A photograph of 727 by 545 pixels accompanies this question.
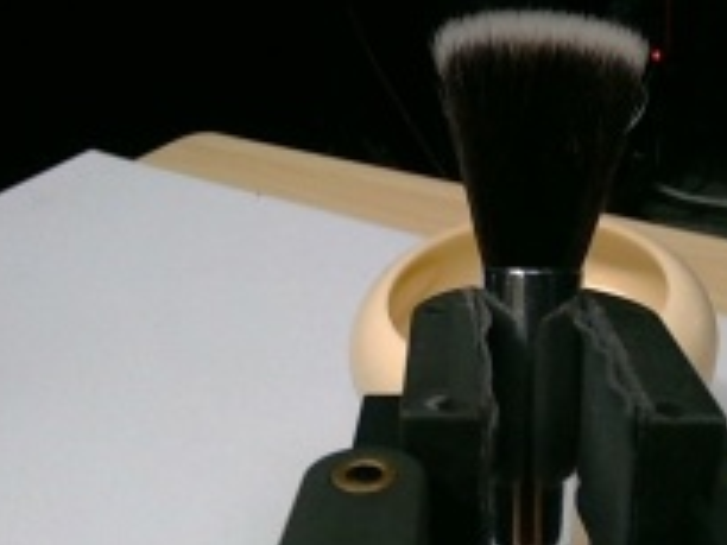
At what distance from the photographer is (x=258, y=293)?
0.43 meters

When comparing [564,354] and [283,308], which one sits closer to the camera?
[564,354]

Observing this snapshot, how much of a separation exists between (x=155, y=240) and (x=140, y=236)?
1.3cm

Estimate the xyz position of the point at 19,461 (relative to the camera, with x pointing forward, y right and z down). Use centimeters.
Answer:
(34.8, -14.6, 8.2)

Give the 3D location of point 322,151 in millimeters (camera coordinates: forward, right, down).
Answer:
(1574, -77, -241)

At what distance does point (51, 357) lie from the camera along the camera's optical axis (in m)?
0.41

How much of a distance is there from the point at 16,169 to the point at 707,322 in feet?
3.57

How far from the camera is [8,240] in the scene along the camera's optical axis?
54.5 centimetres

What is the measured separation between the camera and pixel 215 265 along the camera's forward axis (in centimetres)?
46.4

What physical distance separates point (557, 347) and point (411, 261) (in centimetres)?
15.5

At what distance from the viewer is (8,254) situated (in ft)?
1.73

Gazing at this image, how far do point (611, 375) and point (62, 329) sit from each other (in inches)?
16.00

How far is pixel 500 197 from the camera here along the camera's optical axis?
7.8 centimetres

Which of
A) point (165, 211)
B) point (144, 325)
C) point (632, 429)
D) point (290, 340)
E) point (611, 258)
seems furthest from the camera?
point (165, 211)

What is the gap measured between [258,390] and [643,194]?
1.56 m

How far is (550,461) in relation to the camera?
0.08m

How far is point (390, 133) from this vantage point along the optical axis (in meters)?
1.55

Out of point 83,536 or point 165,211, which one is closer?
point 83,536

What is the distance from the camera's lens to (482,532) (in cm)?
7.0

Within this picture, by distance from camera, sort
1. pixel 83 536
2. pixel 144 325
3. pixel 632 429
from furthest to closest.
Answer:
pixel 144 325 > pixel 83 536 > pixel 632 429

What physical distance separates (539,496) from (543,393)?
0.037 ft

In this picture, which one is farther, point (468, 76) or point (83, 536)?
point (83, 536)

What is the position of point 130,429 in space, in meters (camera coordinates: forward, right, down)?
(0.351, -0.101, 0.069)
